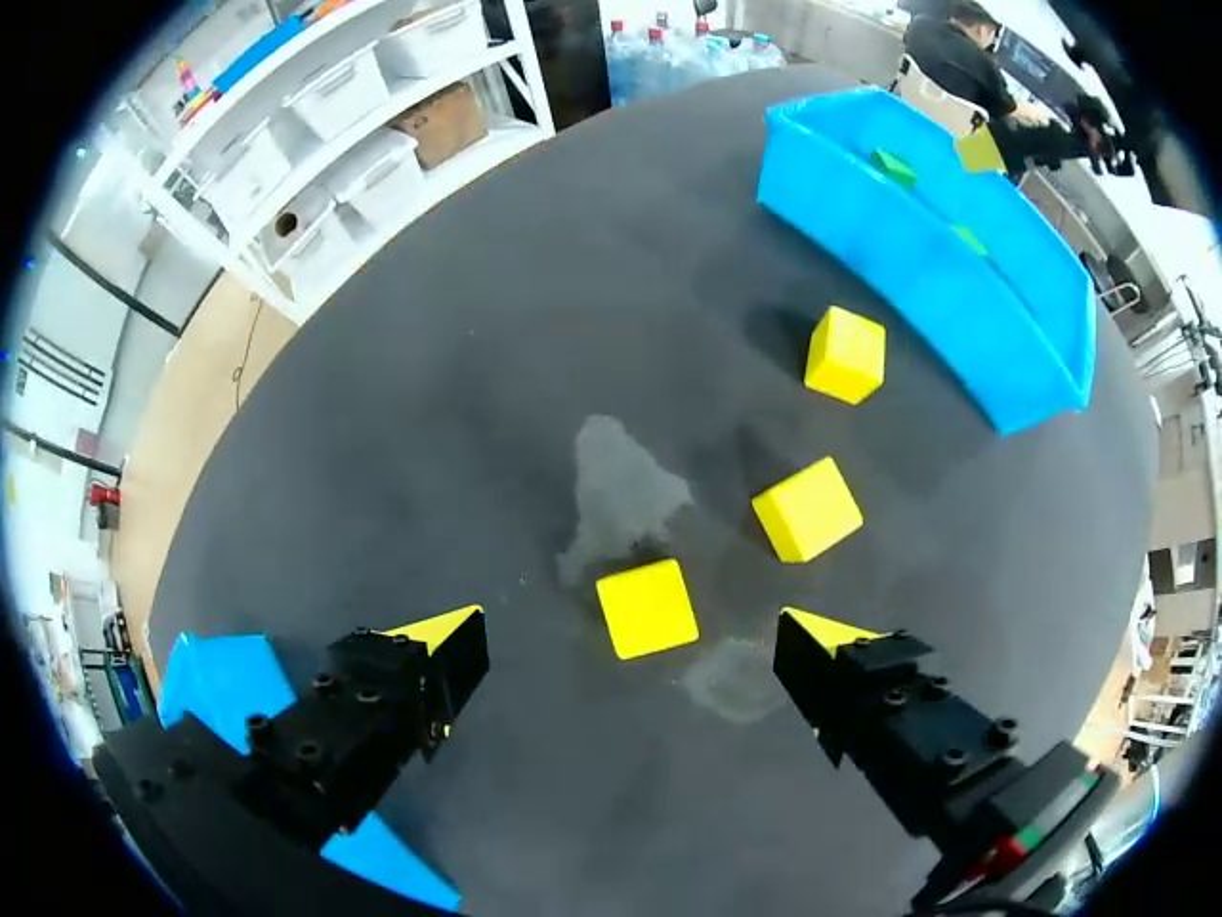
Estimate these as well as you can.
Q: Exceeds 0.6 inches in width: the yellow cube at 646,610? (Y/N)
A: Y.
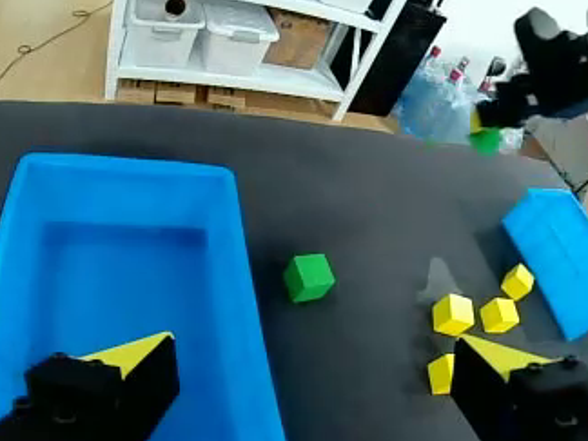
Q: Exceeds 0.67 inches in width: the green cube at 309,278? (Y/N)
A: Y.
